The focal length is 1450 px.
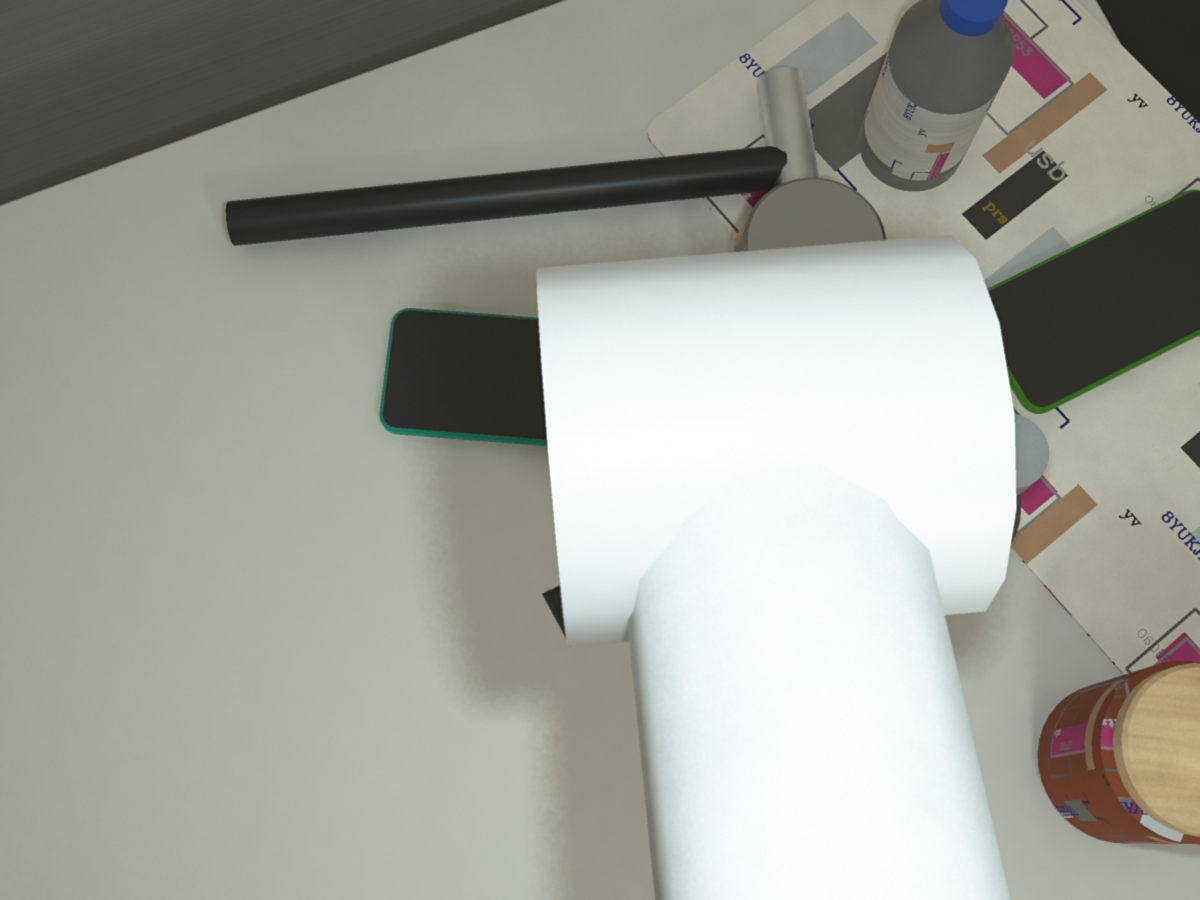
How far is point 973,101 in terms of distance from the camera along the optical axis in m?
0.728

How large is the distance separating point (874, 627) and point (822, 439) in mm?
45

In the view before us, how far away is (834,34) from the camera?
0.853 m

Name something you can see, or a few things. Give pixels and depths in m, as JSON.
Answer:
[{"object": "bottle", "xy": [935, 90], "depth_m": 0.722}]

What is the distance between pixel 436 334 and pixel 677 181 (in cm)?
15.9

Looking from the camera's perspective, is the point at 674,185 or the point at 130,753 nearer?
the point at 130,753

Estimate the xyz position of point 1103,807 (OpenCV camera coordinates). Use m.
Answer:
(0.231, 0.164, 0.664)

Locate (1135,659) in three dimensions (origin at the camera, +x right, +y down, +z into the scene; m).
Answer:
(0.281, 0.110, 0.757)

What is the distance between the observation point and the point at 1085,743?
665 mm

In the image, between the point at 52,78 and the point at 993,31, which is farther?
the point at 52,78

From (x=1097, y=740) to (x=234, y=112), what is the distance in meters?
0.776

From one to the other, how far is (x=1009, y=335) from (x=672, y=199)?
201 mm

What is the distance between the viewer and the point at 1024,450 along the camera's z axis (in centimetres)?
55.1

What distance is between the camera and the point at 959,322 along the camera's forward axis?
33.1 centimetres

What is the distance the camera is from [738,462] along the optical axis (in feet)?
1.067

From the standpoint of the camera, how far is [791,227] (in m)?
0.682

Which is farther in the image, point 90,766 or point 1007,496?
point 90,766

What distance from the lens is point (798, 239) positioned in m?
0.680
